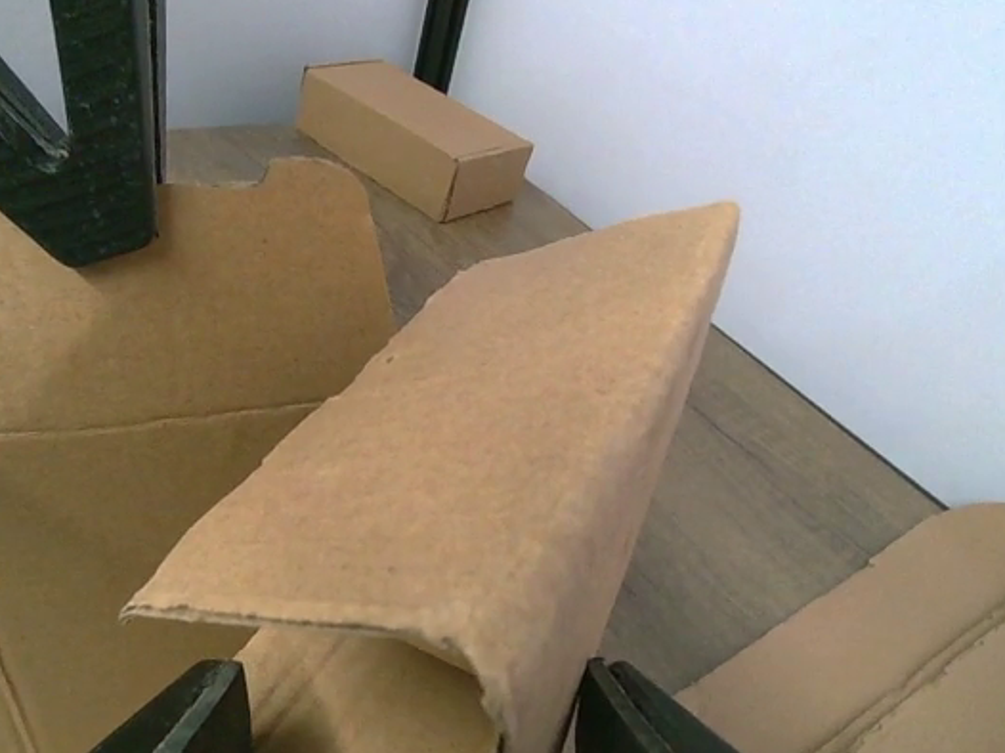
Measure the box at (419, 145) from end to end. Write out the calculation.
Real span ≈ 20.0 cm
Edges: (304, 80), (512, 198)
Span in the image = √((512 - 304)² + (198 - 80)²) = 239 px
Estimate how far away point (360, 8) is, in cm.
70.3
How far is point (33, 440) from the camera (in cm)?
12.8
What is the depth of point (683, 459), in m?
0.436
